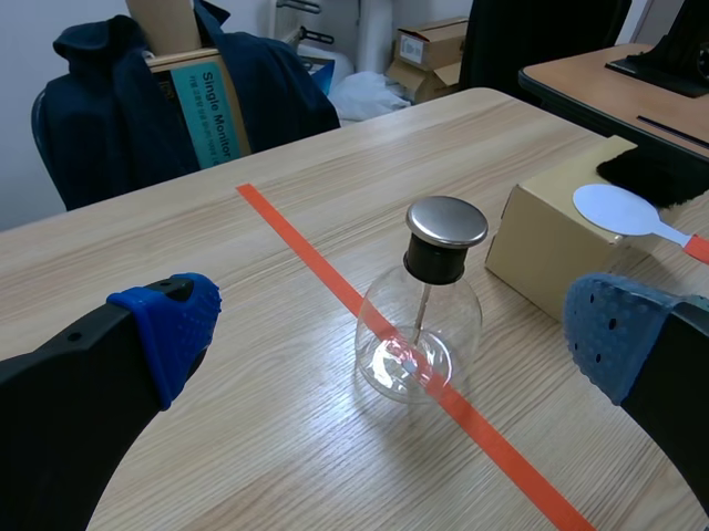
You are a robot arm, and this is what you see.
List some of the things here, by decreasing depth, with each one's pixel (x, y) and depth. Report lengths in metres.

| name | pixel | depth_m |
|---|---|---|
| white plastic bag | [360, 96] | 2.346 |
| brown cardboard box | [420, 85] | 2.341 |
| brown cardboard box | [433, 45] | 2.131 |
| black monitor stand | [679, 63] | 0.850 |
| brown cardboard box | [198, 84] | 0.569 |
| black office chair | [38, 128] | 0.543 |
| dark blue jacket | [108, 128] | 0.540 |
| black brush | [645, 172] | 0.385 |
| brown cardboard box | [542, 243] | 0.385 |
| white spoon | [615, 209] | 0.358 |
| clear glass bottle | [422, 311] | 0.292 |

